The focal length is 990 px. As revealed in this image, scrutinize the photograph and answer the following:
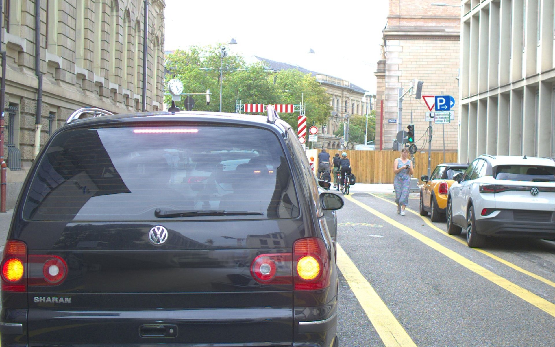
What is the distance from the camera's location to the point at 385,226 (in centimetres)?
2127

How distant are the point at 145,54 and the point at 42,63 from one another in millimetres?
20743

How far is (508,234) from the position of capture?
1649cm

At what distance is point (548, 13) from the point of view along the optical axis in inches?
1288

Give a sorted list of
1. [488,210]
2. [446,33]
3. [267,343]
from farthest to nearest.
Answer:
[446,33], [488,210], [267,343]

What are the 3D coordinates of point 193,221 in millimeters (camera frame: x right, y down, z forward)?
(-587, 366, 7100)

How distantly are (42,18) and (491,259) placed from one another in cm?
1480

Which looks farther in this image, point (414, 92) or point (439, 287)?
point (414, 92)

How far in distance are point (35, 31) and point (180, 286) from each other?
21.3m

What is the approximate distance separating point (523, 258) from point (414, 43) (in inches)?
1957

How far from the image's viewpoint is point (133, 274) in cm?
475

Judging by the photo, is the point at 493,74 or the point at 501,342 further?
the point at 493,74

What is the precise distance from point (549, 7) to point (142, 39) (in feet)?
60.7

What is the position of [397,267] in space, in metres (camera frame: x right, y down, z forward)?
(1.68, 1.34, 13.66)

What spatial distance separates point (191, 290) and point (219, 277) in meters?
0.22

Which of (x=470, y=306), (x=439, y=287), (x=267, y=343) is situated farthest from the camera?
(x=439, y=287)

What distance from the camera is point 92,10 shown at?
3319cm

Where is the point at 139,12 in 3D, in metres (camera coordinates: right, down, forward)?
(-5.86, -6.73, 42.68)

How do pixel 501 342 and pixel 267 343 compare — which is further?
pixel 501 342

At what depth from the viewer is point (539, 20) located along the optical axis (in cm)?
3289

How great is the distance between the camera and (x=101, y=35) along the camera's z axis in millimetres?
33963

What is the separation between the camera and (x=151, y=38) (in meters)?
46.7

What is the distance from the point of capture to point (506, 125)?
127 ft
